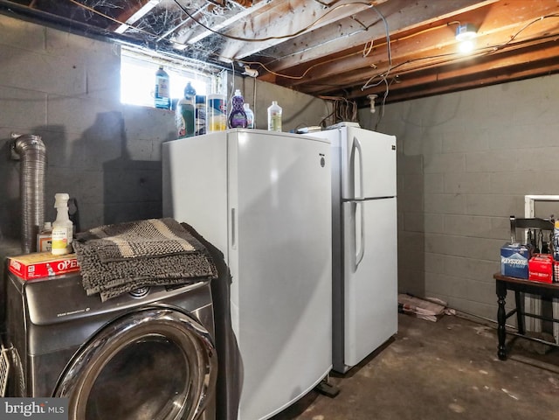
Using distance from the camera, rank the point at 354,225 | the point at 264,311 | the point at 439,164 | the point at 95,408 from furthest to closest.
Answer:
the point at 439,164, the point at 354,225, the point at 264,311, the point at 95,408

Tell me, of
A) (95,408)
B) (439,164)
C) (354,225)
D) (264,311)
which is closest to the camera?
(95,408)

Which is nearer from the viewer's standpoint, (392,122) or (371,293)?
(371,293)

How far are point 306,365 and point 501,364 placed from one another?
5.02ft

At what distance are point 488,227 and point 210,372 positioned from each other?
2814 millimetres

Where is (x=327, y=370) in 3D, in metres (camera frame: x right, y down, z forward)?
(0.30, 0.98, 2.04)

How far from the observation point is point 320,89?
3.36 metres

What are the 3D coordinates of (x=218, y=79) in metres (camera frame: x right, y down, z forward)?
(-0.48, -1.04, 2.66)

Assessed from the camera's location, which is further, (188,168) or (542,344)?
(542,344)

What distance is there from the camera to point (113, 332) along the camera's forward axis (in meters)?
1.18

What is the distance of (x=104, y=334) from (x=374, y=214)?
1.82 metres

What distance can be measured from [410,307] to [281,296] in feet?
6.90

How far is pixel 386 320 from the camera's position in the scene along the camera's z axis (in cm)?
256

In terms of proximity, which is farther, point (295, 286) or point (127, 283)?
point (295, 286)

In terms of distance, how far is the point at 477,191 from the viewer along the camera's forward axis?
313 cm

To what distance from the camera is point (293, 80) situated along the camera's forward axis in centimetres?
306

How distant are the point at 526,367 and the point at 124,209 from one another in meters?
2.92

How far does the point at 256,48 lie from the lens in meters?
2.25

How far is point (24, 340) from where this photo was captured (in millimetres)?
1087

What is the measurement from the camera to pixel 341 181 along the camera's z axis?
7.30ft

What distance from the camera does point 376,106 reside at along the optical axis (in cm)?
379

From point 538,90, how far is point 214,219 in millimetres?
2937

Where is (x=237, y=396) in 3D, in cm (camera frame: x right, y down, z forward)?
(-20, 89, 159)
